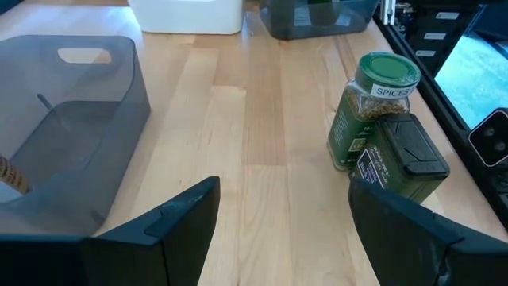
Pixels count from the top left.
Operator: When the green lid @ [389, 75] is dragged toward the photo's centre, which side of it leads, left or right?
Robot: left
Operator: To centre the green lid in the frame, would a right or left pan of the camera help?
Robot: right
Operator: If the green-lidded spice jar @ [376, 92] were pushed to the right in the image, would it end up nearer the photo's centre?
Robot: no
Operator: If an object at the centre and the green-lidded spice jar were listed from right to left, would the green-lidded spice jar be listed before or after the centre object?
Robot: before
